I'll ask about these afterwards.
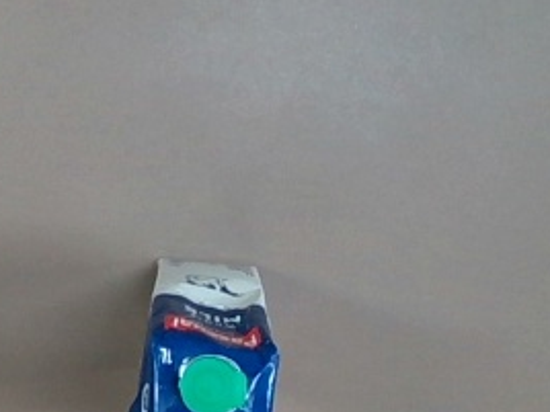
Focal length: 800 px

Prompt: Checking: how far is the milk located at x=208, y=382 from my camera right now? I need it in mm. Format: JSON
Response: {"estimate_mm": 404}

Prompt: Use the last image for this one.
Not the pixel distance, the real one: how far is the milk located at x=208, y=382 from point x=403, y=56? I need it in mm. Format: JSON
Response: {"estimate_mm": 308}

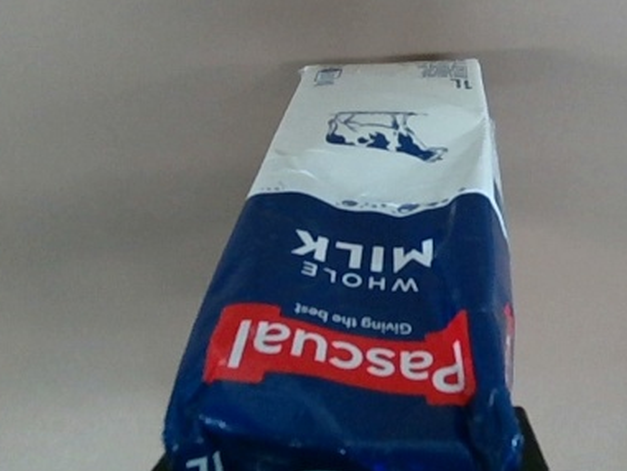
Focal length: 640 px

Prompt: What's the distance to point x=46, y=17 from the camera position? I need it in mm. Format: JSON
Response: {"estimate_mm": 324}

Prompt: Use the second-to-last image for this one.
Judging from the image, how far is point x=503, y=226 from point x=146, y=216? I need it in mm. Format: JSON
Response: {"estimate_mm": 266}

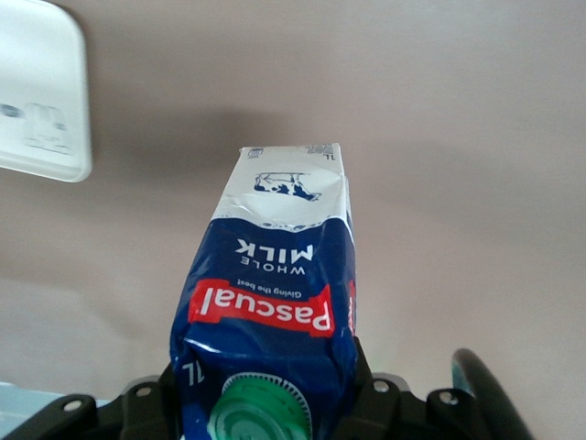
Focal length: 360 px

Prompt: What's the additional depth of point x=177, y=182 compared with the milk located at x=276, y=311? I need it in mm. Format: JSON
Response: {"estimate_mm": 378}

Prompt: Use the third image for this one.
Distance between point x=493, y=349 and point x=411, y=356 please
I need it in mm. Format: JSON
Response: {"estimate_mm": 144}

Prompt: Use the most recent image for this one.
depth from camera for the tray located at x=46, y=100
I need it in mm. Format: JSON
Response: {"estimate_mm": 446}

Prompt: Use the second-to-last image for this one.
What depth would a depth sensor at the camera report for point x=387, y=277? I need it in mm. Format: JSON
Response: {"estimate_mm": 143}

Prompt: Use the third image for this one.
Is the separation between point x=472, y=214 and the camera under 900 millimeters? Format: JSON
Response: {"estimate": true}

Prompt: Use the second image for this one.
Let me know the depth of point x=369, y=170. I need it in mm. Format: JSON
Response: {"estimate_mm": 183}

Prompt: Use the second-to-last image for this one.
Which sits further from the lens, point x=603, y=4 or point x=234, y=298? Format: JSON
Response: {"estimate": "point x=603, y=4"}

